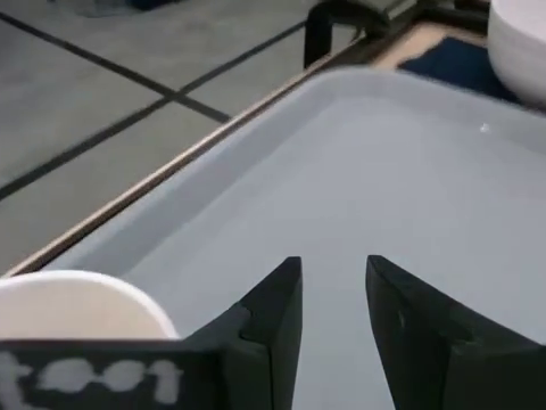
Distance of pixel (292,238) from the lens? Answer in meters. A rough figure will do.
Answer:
Depth: 0.23 m.
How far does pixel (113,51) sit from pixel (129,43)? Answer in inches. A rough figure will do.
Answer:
It comes to 5 in.
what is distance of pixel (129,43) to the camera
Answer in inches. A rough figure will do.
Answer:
Depth: 96 in.
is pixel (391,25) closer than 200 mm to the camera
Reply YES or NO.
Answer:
NO.
